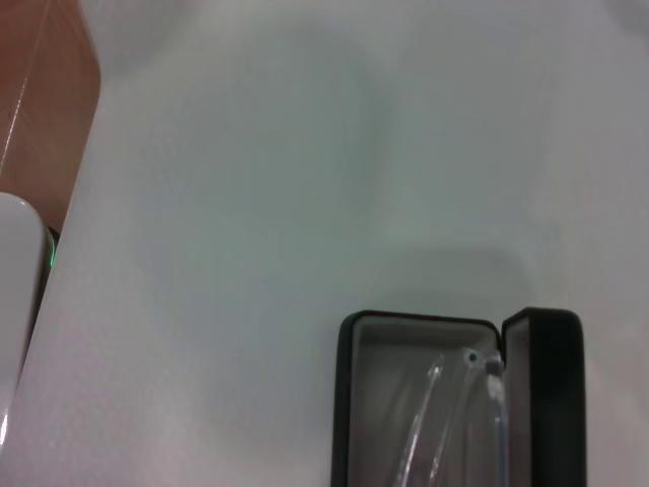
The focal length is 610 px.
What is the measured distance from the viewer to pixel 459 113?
0.294 meters

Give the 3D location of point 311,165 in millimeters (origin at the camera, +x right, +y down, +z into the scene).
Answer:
(-9, -35, 269)

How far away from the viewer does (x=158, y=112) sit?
0.252 meters

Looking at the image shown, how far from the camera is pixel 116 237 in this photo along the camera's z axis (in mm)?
238

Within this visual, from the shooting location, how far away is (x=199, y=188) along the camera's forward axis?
0.826 ft

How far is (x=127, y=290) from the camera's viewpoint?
0.773ft

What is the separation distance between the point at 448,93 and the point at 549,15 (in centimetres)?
7.8

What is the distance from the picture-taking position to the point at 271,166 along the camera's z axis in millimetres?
263

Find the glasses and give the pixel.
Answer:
(455,416)

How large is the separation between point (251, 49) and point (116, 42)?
5.6 cm

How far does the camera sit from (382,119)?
28.3 centimetres

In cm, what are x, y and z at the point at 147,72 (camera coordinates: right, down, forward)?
(-7.5, -7.1, 25.3)

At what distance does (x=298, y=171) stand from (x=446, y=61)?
0.313ft

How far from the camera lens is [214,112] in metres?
0.259
